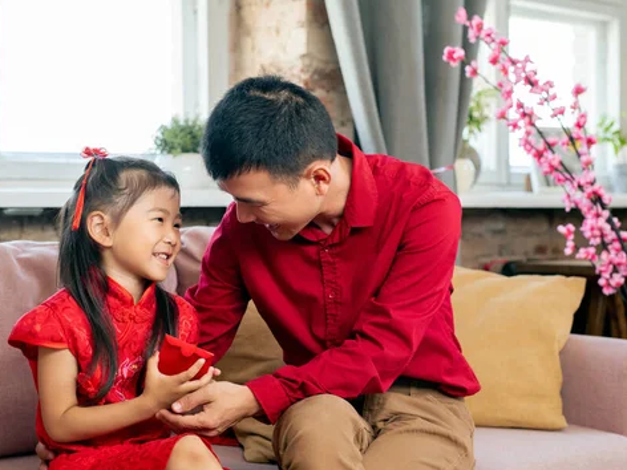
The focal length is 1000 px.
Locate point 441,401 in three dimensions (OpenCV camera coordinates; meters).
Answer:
(0.25, 0.32, 1.95)

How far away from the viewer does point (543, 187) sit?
4.60m

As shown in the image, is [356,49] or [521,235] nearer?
[356,49]

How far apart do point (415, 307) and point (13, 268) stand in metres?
0.87

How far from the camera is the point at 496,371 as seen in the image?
2334 millimetres

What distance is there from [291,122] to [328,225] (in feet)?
0.91

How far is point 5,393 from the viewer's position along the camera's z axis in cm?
201

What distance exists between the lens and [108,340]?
1708mm

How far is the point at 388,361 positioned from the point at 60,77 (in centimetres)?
195

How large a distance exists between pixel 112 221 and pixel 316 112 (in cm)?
41

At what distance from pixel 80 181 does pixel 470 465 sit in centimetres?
89

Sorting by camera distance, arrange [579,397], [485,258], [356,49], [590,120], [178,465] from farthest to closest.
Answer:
[590,120], [485,258], [356,49], [579,397], [178,465]

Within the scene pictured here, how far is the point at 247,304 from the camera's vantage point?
226cm

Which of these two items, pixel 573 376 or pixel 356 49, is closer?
pixel 573 376

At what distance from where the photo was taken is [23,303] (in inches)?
81.9

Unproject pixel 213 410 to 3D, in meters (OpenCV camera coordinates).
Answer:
(-0.17, 0.29, 1.66)

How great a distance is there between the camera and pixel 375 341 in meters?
1.80

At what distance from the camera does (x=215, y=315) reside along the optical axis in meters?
2.04

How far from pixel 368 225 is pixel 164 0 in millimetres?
1996

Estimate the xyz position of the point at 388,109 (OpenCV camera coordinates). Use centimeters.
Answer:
(25, -43, 340)

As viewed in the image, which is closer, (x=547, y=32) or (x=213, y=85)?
(x=213, y=85)

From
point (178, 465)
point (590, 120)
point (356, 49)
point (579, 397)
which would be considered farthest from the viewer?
point (590, 120)

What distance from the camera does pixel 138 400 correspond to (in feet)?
5.26
